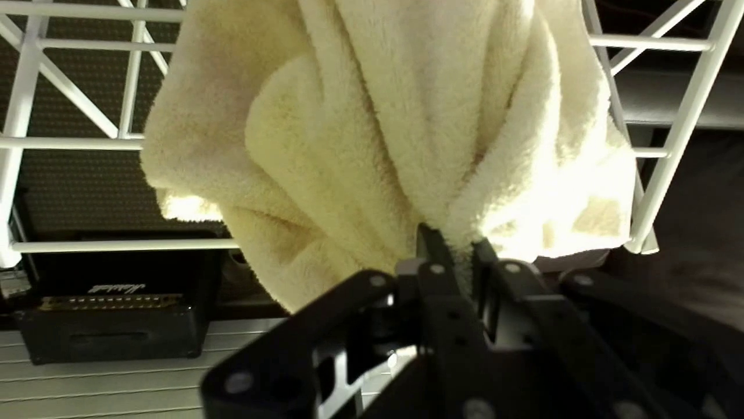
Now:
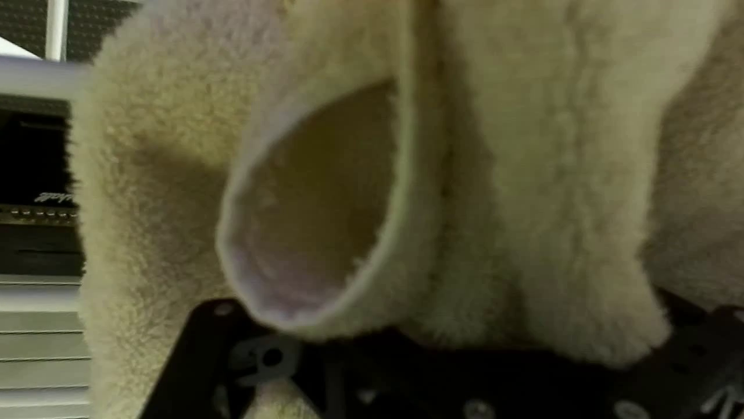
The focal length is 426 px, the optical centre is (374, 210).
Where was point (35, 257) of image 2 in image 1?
[84, 342]
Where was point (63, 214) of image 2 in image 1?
[110, 299]
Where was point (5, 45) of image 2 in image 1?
[97, 117]
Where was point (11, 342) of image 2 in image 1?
out of view
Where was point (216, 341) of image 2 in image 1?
on the gripper
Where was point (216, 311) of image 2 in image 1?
on the gripper
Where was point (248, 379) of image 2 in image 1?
on the gripper
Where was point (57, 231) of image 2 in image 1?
[105, 313]
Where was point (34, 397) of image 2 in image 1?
out of view
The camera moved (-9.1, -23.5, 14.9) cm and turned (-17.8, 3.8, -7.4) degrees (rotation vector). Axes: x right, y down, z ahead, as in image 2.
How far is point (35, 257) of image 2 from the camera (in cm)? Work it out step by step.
Match in image 1: (84, 342)
Lens distortion: small
With the camera's turn undone = (84, 342) rotated by (17.8, -3.8, 7.4) degrees = (45, 169)
Shift in y = 169 - 257 = -88 px
Pixels from centre = 169 - 210 = -41 px
Depth = (focal length × move down - pixels from centre × move ahead) / shift = (426 × (-23.5) - (-41) × 14.9) / (-88) = (-10011 - (-610.9)) / (-88) = -9400.1 / (-88) = 106.8 cm
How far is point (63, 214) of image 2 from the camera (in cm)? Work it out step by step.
Match in image 1: (110, 299)
Lens distortion: small
With the camera's turn undone = (110, 299) rotated by (17.8, -3.8, 7.4) degrees = (69, 128)
Shift in y = 128 - 214 = -86 px
Pixels from centre = 128 - 210 = -82 px
Depth = (focal length × move down - pixels from centre × move ahead) / shift = (426 × (-23.5) - (-82) × 14.9) / (-86) = (-10011 - (-1221.8)) / (-86) = -8789.2 / (-86) = 102.2 cm
